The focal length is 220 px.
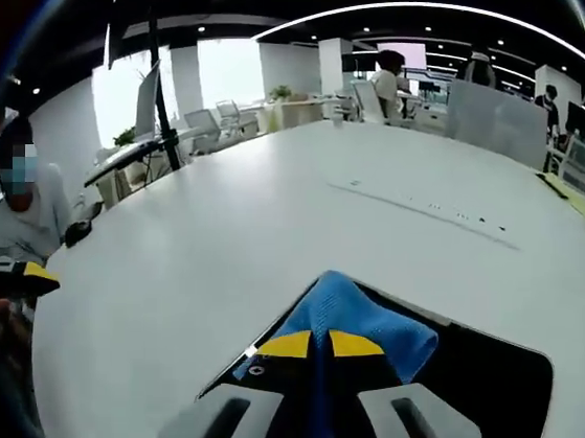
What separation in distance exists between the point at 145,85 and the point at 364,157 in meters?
0.748

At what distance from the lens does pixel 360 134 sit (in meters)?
0.631

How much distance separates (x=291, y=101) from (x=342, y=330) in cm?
444.2

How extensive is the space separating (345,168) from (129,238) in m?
0.382

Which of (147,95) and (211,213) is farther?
(147,95)

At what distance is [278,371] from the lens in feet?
0.232

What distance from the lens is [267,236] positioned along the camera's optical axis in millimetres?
237

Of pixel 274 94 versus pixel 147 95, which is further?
pixel 274 94

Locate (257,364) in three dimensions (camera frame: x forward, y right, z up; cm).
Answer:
(7.6, -1.5, -5.9)

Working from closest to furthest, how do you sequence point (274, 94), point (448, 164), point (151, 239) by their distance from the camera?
point (151, 239) < point (448, 164) < point (274, 94)

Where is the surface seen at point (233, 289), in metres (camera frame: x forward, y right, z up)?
(0.179, -0.051, -0.059)

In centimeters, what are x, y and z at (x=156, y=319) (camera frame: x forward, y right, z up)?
(15.3, -12.1, -8.5)

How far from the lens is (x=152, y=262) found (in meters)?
0.219

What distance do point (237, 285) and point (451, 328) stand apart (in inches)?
6.86

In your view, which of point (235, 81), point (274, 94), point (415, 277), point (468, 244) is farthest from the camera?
point (235, 81)

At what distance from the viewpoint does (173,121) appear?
162.44 inches

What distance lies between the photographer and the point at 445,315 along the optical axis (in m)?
0.126

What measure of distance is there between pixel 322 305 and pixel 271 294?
0.214ft

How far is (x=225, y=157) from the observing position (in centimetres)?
55.8

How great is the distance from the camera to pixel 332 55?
4986 mm

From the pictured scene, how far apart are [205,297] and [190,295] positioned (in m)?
0.016

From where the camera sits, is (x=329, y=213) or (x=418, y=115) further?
(x=418, y=115)

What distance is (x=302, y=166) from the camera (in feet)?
1.350
